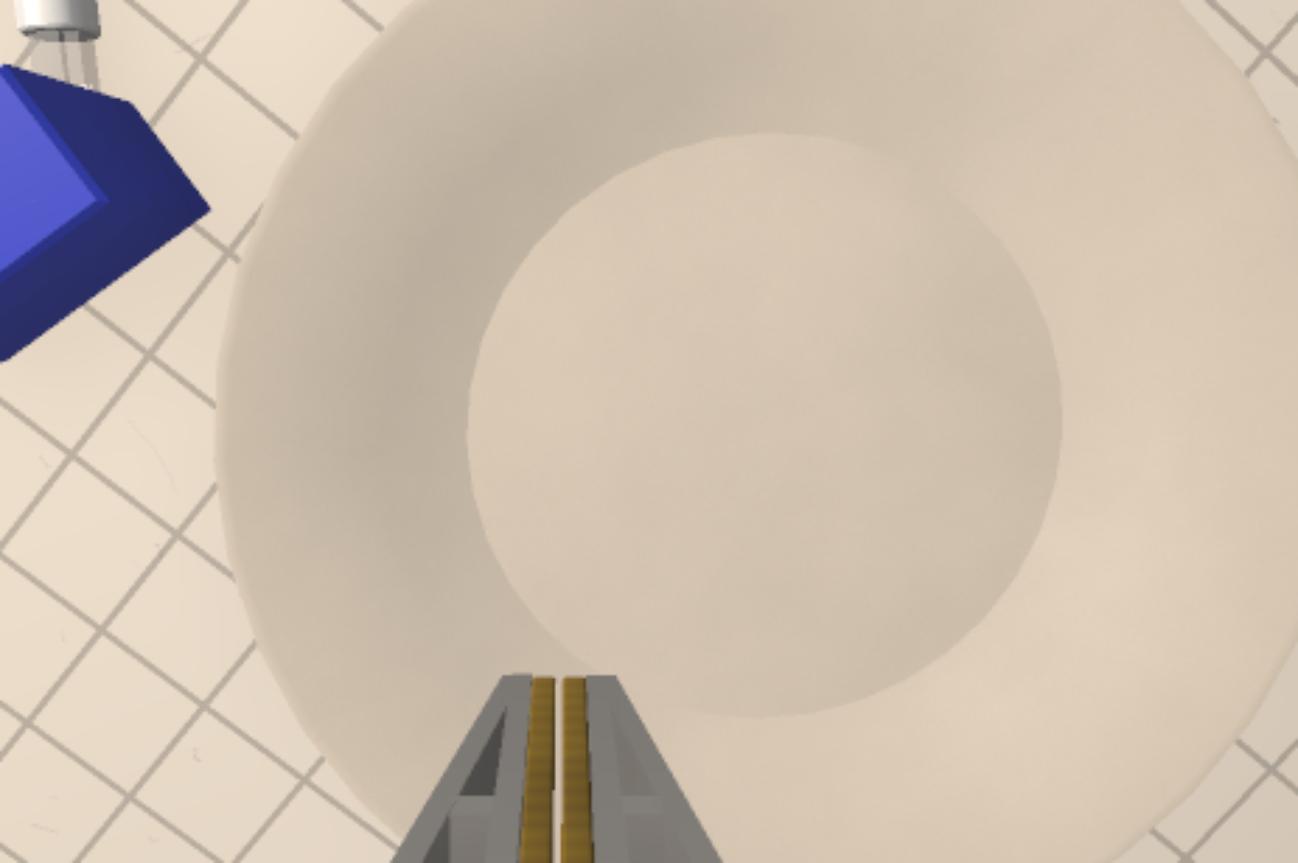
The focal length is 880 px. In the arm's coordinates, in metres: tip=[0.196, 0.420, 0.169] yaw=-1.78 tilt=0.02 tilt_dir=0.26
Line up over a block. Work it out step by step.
Block: pixel (7, 222)
Going straight down, the gripper lands at: (567, 440)
Error right in the image ≈ -0.106 m
Error up in the image ≈ 0.052 m
Image right, in the arm's axes = (cos(yaw), sin(yaw)) = (cos(-1.78), sin(-1.78)) = (-0.208, -0.978)
Image up, in the arm's axes = (-sin(yaw), cos(yaw)) = (0.978, -0.208)
Move = error right · image right + error up · image up = -0.106 · (-0.208, -0.978) + 0.052 · (0.978, -0.208) = (0.073, 0.093) m
Target = tip + move = (0.196, 0.420) + (0.073, 0.093) = (0.269, 0.513) m
Length of the move = √(0.073² + 0.093²) = 0.118 m
Lined up already (within 0.02 m)? 0.118 ≥ 0.02, so no
